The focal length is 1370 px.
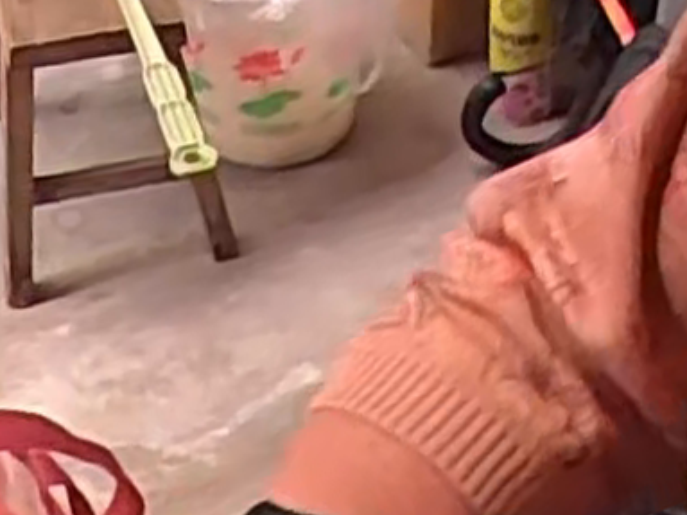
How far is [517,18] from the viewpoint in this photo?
4.039 ft

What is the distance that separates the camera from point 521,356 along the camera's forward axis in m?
0.375

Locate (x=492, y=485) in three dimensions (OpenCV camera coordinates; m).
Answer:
(0.038, 0.058, 0.357)

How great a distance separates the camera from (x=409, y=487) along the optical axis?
348 millimetres

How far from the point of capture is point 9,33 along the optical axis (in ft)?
3.270

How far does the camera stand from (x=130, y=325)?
3.850ft

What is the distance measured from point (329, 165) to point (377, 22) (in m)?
0.170

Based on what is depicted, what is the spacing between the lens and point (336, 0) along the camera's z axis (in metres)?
1.126

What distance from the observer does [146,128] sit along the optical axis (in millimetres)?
1392

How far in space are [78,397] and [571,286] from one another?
2.680ft

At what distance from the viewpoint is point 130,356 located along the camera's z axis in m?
1.152

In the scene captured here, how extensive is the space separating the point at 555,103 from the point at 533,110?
0.071 ft

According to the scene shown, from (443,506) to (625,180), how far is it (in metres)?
0.094

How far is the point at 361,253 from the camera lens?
1228mm

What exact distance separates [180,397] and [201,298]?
98mm

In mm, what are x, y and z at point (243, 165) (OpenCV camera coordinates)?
(-96, -87, 1290)

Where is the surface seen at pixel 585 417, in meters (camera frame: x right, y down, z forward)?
(0.064, 0.042, 0.372)
